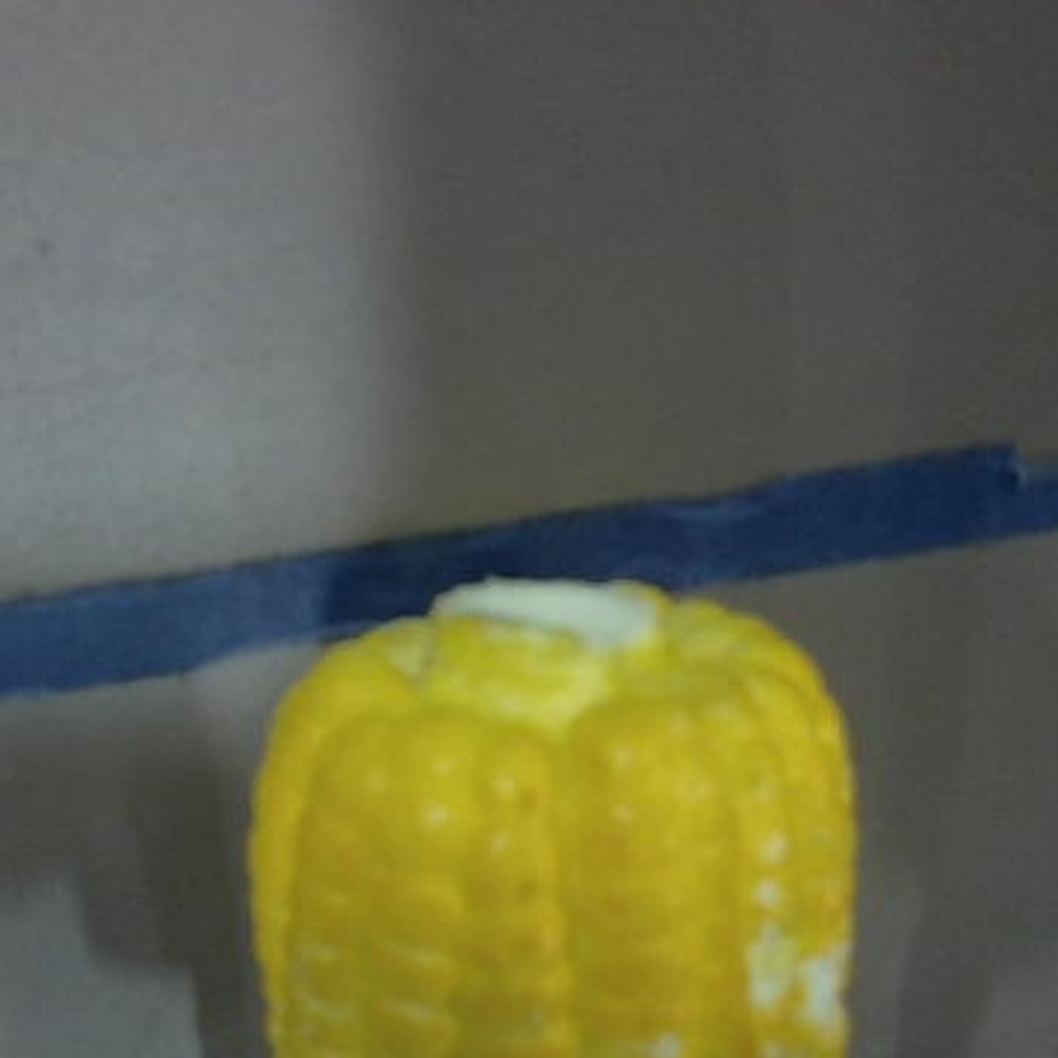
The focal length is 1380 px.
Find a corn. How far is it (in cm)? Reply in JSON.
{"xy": [557, 828], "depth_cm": 11.6}
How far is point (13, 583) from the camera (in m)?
0.14
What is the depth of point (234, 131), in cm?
12.8
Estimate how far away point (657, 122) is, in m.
0.13
